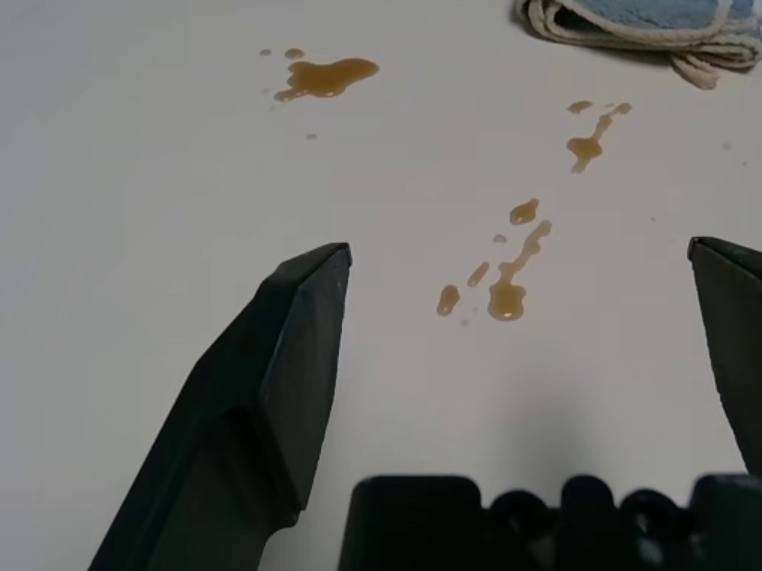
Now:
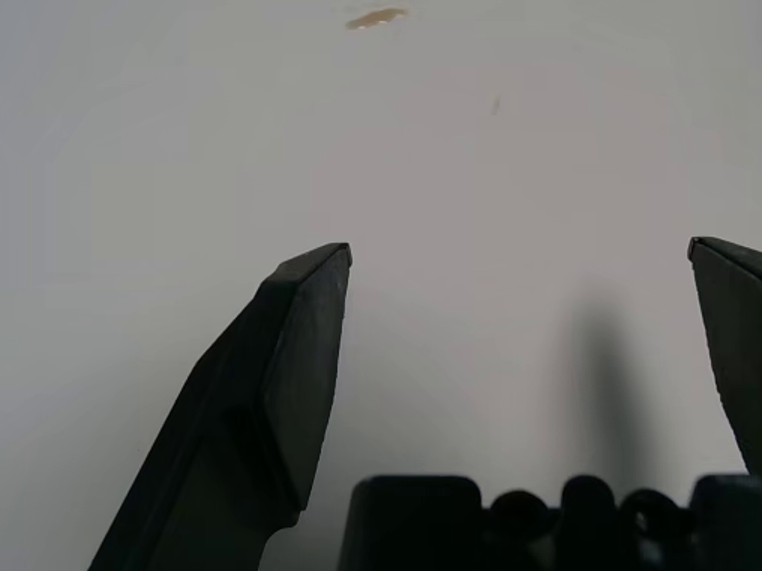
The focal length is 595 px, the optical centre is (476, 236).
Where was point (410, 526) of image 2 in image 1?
on the gripper
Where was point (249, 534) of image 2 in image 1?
on the gripper
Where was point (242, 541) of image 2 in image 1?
on the gripper
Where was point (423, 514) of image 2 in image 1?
on the gripper
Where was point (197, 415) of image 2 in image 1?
on the gripper
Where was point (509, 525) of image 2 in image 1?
on the gripper
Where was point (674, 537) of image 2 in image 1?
on the gripper
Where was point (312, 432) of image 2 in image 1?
on the gripper
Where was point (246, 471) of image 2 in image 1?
on the gripper
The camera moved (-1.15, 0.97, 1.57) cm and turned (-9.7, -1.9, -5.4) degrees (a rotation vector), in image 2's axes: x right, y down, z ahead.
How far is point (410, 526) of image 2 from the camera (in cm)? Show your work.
Same point in image 1: it moves with the camera, so can't triangulate
Estimated depth ~ 6.1 cm
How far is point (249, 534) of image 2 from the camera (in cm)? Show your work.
Same point in image 1: it moves with the camera, so can't triangulate
Estimated depth ~ 8.1 cm
